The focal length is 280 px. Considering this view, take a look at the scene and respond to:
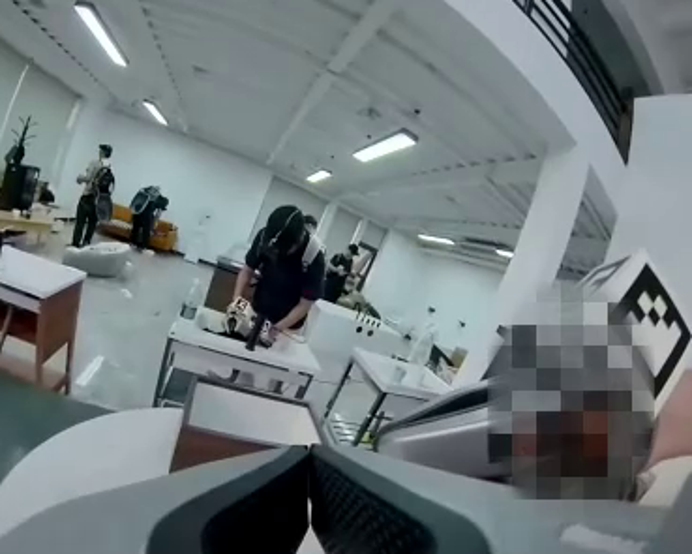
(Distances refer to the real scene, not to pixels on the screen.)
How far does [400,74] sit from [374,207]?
117.14 inches

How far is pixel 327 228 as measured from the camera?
15.685 feet

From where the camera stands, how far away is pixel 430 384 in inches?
68.92

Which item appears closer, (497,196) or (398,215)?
(497,196)

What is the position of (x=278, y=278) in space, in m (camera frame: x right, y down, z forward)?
(-0.383, 0.007, 1.578)

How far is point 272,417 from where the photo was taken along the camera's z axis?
0.373 meters

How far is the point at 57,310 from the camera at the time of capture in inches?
35.62

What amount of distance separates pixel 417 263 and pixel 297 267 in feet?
12.653

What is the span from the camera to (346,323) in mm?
4143

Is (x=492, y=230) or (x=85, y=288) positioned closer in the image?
(x=85, y=288)

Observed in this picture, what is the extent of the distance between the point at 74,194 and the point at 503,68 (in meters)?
6.508

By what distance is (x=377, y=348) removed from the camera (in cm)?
444.1

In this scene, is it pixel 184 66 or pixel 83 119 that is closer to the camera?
pixel 184 66

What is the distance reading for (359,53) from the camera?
2.084 metres

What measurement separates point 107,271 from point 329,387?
3244 millimetres

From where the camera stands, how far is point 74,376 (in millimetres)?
1291

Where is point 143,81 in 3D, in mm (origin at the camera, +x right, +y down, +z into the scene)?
(-3055, -3191, 3381)

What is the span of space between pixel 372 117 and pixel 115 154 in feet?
15.513

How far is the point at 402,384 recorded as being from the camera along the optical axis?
5.036 feet

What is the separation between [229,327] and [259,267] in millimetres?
439

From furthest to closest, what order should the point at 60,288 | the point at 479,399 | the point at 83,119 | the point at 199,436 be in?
the point at 83,119, the point at 60,288, the point at 199,436, the point at 479,399

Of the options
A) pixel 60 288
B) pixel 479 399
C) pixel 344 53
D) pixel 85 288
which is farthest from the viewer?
pixel 85 288

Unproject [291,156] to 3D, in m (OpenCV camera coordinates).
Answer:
(-0.872, -2.021, 4.537)
